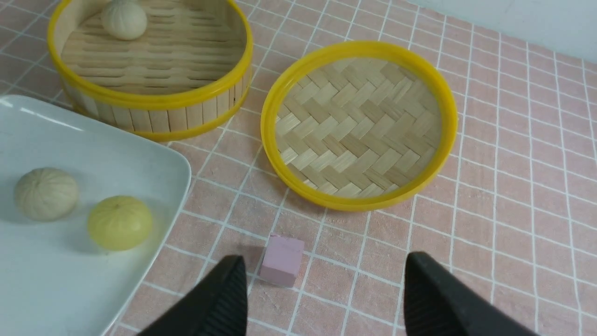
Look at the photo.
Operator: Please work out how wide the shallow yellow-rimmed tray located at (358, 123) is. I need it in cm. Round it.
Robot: Around 22 cm
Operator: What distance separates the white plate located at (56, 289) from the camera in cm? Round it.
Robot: Around 38 cm
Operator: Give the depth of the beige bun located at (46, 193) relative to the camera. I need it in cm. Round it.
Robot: Around 39 cm
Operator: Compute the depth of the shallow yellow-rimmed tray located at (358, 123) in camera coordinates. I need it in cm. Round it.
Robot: Around 52 cm
